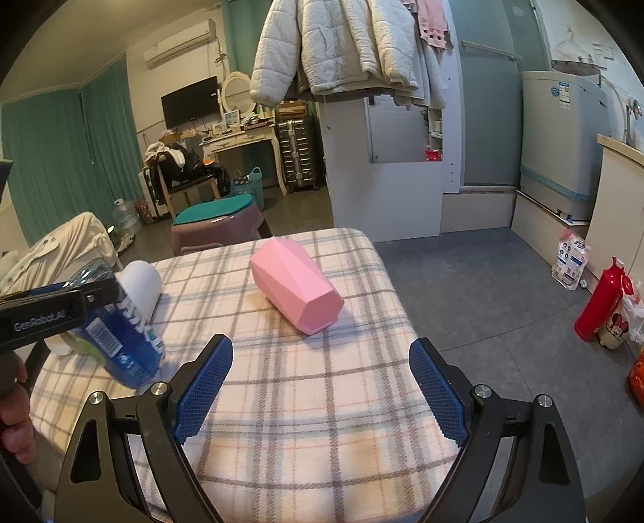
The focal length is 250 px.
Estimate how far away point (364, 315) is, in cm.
24.5
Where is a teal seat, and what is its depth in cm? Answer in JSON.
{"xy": [226, 206], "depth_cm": 78.6}
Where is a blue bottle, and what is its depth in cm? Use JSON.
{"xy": [115, 333], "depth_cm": 14.0}
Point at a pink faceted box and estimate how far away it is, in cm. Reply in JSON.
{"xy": [285, 273], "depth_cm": 23.1}
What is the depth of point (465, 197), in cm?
122.9
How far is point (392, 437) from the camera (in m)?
0.141
